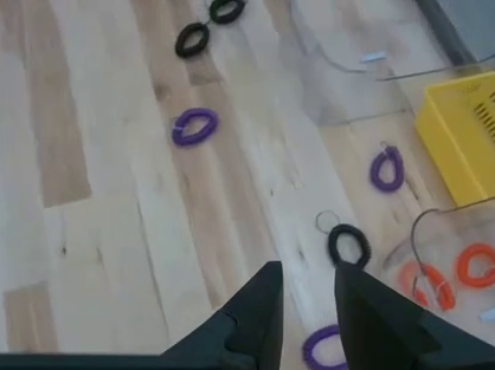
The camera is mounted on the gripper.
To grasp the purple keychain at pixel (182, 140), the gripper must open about 1.9 inches.
